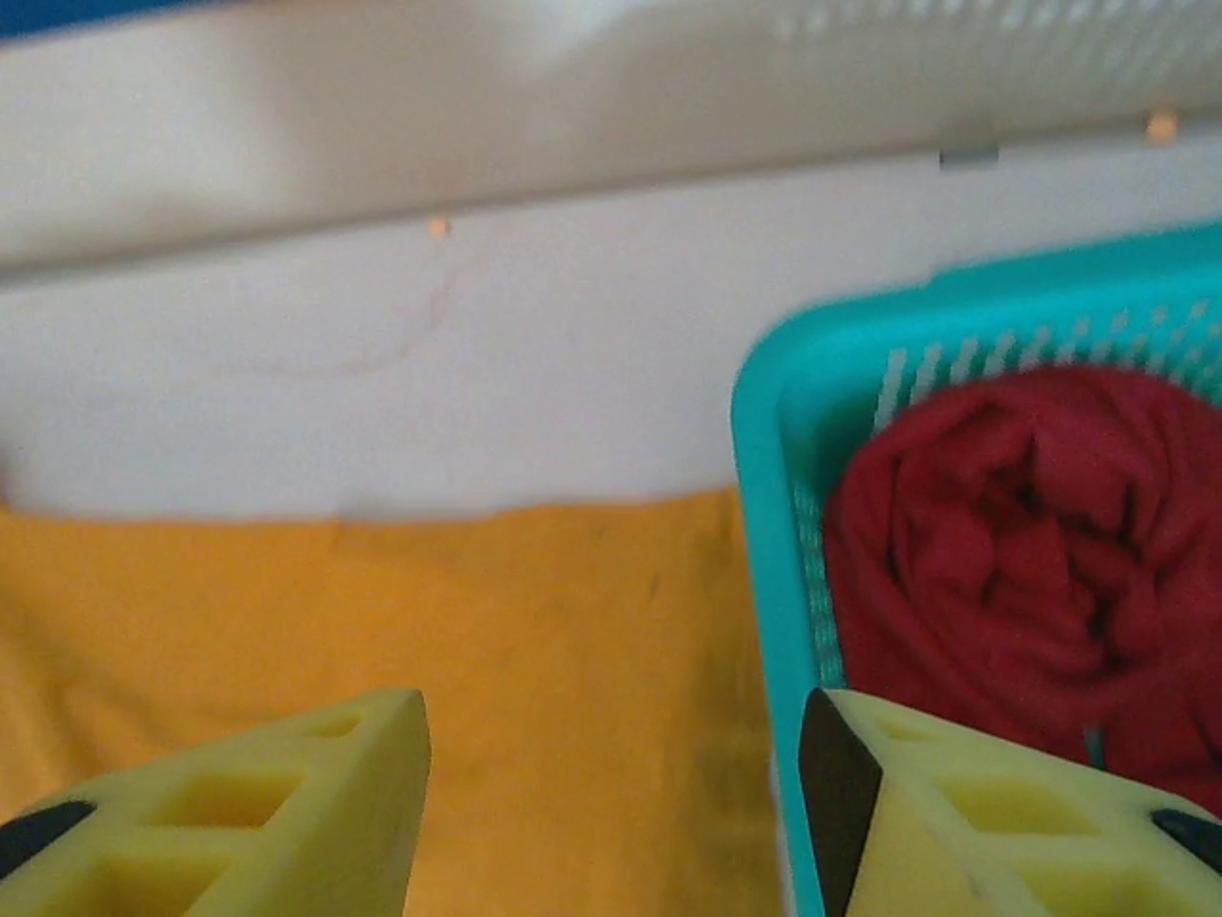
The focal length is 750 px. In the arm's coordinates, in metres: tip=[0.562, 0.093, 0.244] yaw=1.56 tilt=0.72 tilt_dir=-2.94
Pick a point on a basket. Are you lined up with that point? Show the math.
Basket: at (783, 497)
Where the gripper would land if lowered straight down: (712, 669)
Offset right in the image ~ 0.026 m
Offset up in the image ~ 0.050 m
Image right, in the arm's axes = (cos(yaw), sin(yaw)) = (cos(1.56), sin(1.56)) = (0.011, 1.000)
Image up, in the arm's axes = (-sin(yaw), cos(yaw)) = (-1.000, 0.011)
Move = offset right * image right + offset up * image up = 0.026 * (0.011, 1.000) + 0.050 * (-1.000, 0.011) = (-0.050, 0.027) m
Goal = tip + move = (0.562, 0.093) + (-0.050, 0.027) = (0.512, 0.120) m
Length of the move = sqrt((-0.050)**2 + 0.027**2) = 0.057 m
Lined up (within 0.02 m)? 0.057 >= 0.02, so no
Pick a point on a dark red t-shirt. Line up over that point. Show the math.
Dark red t-shirt: at (1032, 554)
Where the gripper would land if lowered straight down: (712, 669)
Offset right in the image ~ 0.103 m
Offset up in the image ~ 0.037 m
Image right, in the arm's axes = (cos(yaw), sin(yaw)) = (cos(1.56), sin(1.56)) = (0.011, 1.000)
Image up, in the arm's axes = (-sin(yaw), cos(yaw)) = (-1.000, 0.011)
Move = offset right * image right + offset up * image up = 0.103 * (0.011, 1.000) + 0.037 * (-1.000, 0.011) = (-0.036, 0.103) m
Goal = tip + move = (0.562, 0.093) + (-0.036, 0.103) = (0.526, 0.196) m
Length of the move = sqrt((-0.036)**2 + 0.103**2) = 0.109 m
Lined up already (within 0.02 m)? 0.109 >= 0.02, so no
